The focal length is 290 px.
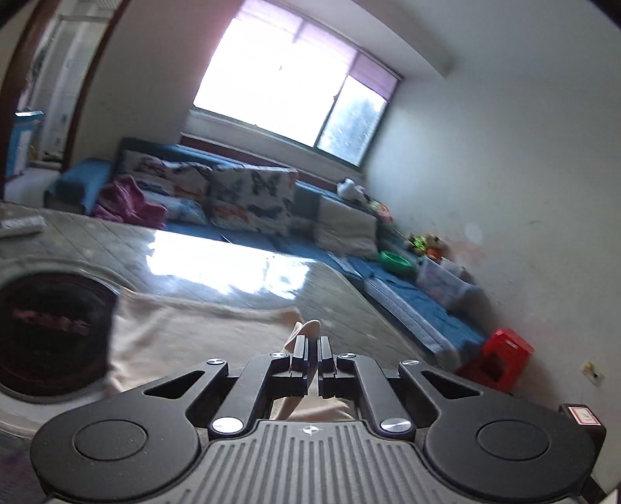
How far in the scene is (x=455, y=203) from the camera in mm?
2184

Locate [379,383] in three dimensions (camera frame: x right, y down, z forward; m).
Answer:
(0.021, 0.034, 0.083)

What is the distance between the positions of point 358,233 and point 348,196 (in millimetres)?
360

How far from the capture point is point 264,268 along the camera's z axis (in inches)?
24.00

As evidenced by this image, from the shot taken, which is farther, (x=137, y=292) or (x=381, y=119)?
(x=381, y=119)

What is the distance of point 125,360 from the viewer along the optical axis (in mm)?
247

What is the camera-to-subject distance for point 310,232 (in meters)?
2.259

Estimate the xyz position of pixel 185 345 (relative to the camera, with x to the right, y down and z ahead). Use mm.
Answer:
(-149, 86, 312)

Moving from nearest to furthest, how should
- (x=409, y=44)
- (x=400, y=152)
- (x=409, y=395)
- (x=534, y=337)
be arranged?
(x=409, y=395) < (x=534, y=337) < (x=409, y=44) < (x=400, y=152)

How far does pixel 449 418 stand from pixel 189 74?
212.8cm

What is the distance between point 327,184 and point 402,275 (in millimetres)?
1162

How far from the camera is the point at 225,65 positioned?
6.764ft

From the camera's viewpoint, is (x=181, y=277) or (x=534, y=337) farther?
(x=534, y=337)

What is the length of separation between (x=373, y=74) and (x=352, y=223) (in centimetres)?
185.4

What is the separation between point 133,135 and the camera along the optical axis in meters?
1.483

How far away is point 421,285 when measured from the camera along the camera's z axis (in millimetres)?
2087

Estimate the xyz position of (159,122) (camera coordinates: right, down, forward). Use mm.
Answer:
(-1015, -1004, 1537)

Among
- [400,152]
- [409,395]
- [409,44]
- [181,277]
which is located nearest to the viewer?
[409,395]

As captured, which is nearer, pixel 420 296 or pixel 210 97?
pixel 420 296

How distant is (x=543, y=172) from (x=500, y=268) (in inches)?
32.48

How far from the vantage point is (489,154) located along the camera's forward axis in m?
1.906

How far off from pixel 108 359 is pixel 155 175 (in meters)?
1.594

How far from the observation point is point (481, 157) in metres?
1.968
